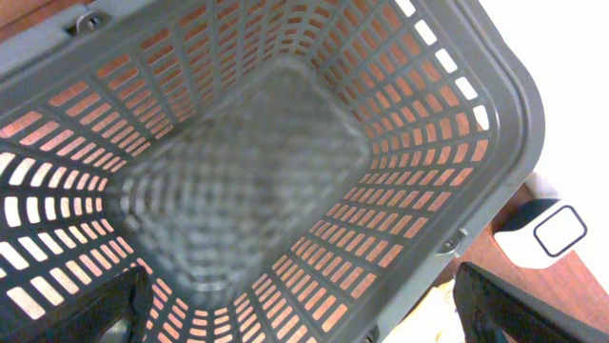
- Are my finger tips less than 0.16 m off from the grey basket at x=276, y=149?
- no
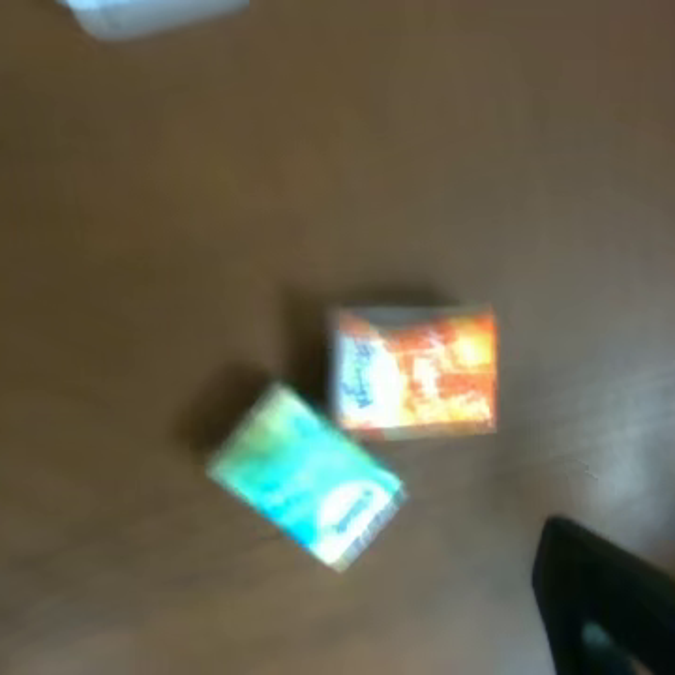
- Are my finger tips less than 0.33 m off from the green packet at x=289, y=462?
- yes
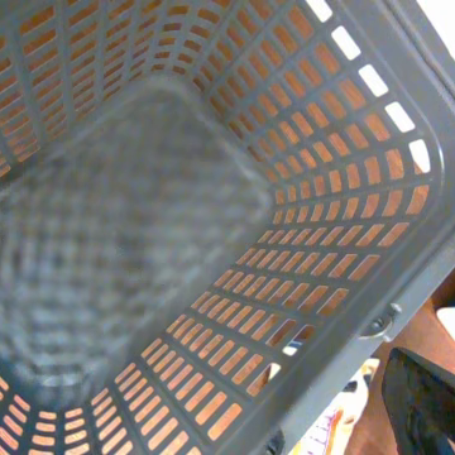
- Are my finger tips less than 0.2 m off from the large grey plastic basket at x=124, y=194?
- no
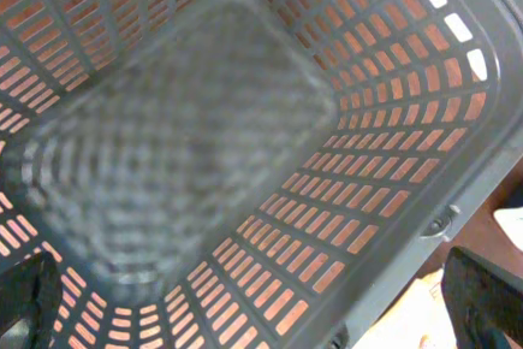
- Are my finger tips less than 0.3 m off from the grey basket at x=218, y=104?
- no
